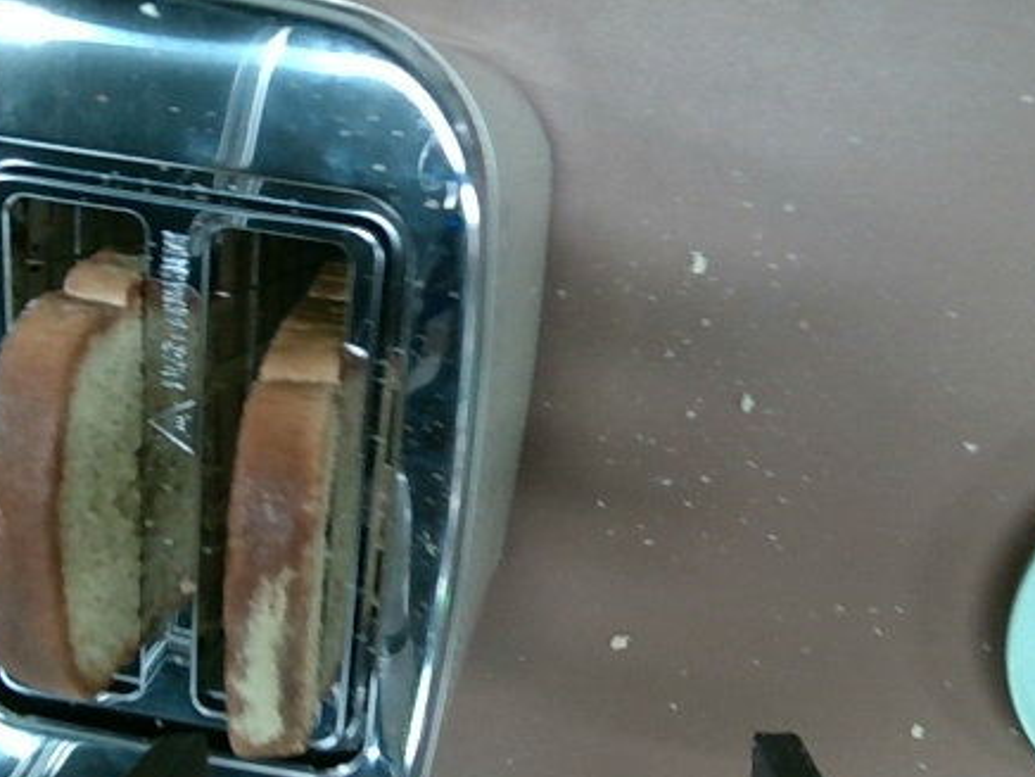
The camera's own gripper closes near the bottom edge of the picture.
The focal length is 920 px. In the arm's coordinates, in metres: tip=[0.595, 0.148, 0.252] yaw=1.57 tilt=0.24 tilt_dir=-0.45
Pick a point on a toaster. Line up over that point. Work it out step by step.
Toaster: at (188, 115)
Where the gripper would land: (579, 369)
Error right in the picture ≈ -0.077 m
Error up in the picture ≈ 0.110 m
Picture right, in the arm's axes = (cos(yaw), sin(yaw)) = (cos(1.57), sin(1.57)) = (0.001, 1.000)
Picture up, in the arm's axes = (-sin(yaw), cos(yaw)) = (-1.000, 0.001)
Move = error right * picture right + error up * picture up = -0.077 * (0.001, 1.000) + 0.110 * (-1.000, 0.001) = (-0.110, -0.077) m
Goal = tip + move = (0.595, 0.148) + (-0.110, -0.077) = (0.485, 0.071) m
Length of the move = sqrt((-0.110)^2 + (-0.077)^2) = 0.134 m
Lined up already (within 0.02 m)? 0.134 >= 0.02, so no
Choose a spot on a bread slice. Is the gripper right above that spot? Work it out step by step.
Bread slice: at (55, 500)
Where the gripper would land: (579, 369)
Error right in the picture ≈ -0.098 m
Error up in the picture ≈ 0.031 m (measured parallel to the ground, though from here the point appears below the landing spot)
Picture right, in the arm's axes = (cos(yaw), sin(yaw)) = (cos(1.57), sin(1.57)) = (0.001, 1.000)
Picture up, in the arm's axes = (-sin(yaw), cos(yaw)) = (-1.000, 0.001)
Move = error right * picture right + error up * picture up = -0.098 * (0.001, 1.000) + 0.031 * (-1.000, 0.001) = (-0.031, -0.098) m
Goal = tip + move = (0.595, 0.148) + (-0.031, -0.098) = (0.564, 0.050) m
Length of the move = sqrt((-0.031)^2 + (-0.098)^2) = 0.103 m
Lined up (within 0.02 m)? 0.103 >= 0.02, so no
